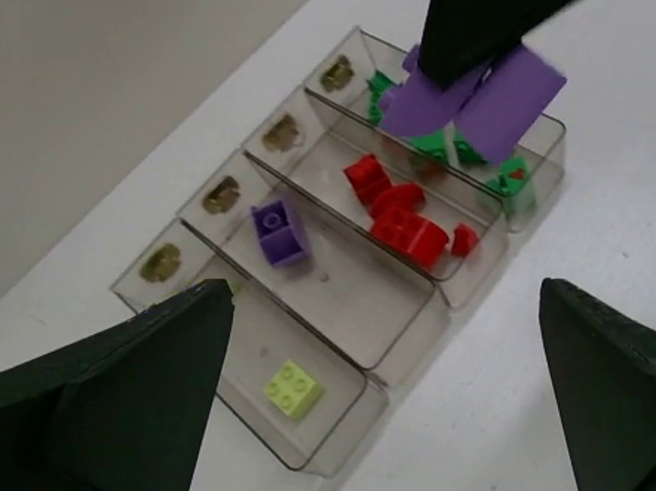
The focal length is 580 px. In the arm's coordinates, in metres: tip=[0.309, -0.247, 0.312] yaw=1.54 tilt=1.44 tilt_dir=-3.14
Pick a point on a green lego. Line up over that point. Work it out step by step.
Green lego: pixel (291, 389)
Spot straight below the gripper: (504, 469)
Error right in the image ≈ -0.152 m
Error up in the image ≈ 0.058 m
Image right, in the arm's axes = (cos(yaw), sin(yaw)) = (cos(1.54), sin(1.54)) = (0.031, 1.000)
Image up, in the arm's axes = (-sin(yaw), cos(yaw)) = (-1.000, 0.031)
Move = error right · image right + error up · image up = -0.152 · (0.031, 1.000) + 0.058 · (-1.000, 0.031) = (-0.063, -0.150) m
Target = tip + move = (0.309, -0.247) + (-0.063, -0.150) = (0.246, -0.397) m
Distance to move = √((-0.063)² + (-0.150)²) = 0.163 m
Already lined up (within 0.02 m)? 0.163 ≥ 0.02, so no
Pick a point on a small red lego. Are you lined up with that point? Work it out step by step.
Small red lego: pixel (407, 196)
Spot straight below the gripper: (504, 469)
Error right in the image ≈ -0.058 m
Error up in the image ≈ 0.210 m
Image right, in the arm's axes = (cos(yaw), sin(yaw)) = (cos(1.54), sin(1.54)) = (0.031, 1.000)
Image up, in the arm's axes = (-sin(yaw), cos(yaw)) = (-1.000, 0.031)
Move = error right · image right + error up · image up = -0.058 · (0.031, 1.000) + 0.210 · (-1.000, 0.031) = (-0.212, -0.051) m
Target = tip + move = (0.309, -0.247) + (-0.212, -0.051) = (0.097, -0.298) m
Distance to move = √((-0.212)² + (-0.051)²) = 0.218 m
Lined up (within 0.02 m)? 0.218 ≥ 0.02, so no
